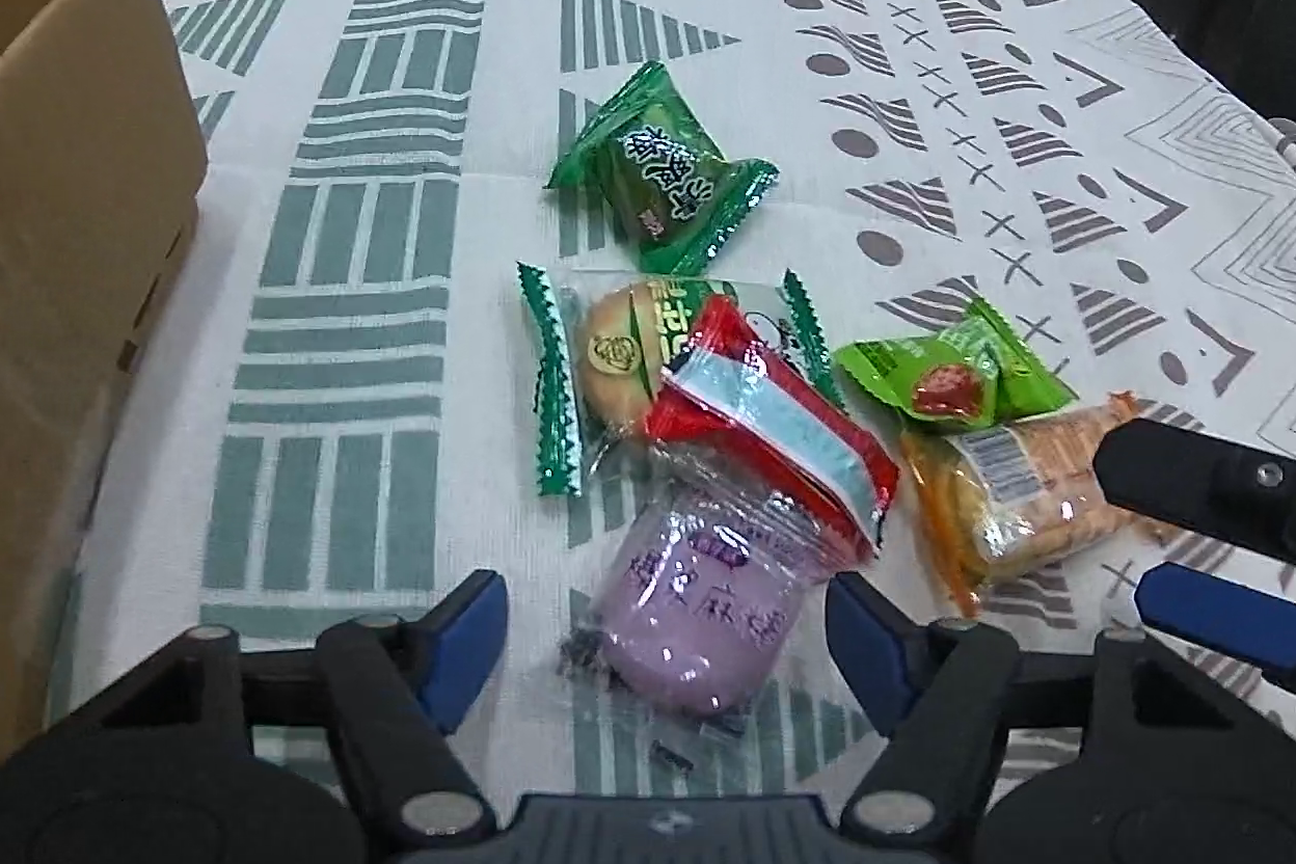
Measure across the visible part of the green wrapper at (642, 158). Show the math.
True size ≈ 5.3 cm
Endpoints: (592, 115), (730, 234)
Size in the image = √((730 − 592)² + (234 − 115)²) = 182 px
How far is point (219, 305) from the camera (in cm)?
17.9
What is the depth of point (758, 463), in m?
0.165
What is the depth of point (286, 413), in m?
0.169
